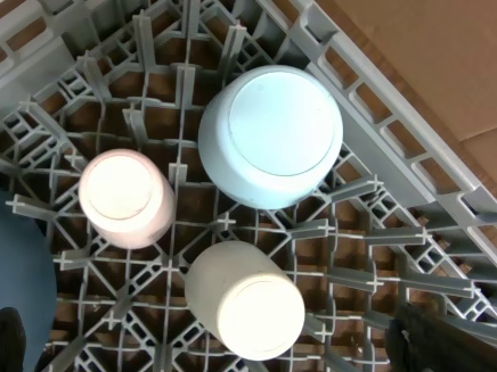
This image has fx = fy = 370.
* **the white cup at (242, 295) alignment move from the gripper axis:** right 0.025 m, down 0.074 m
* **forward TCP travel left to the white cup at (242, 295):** 0.111 m
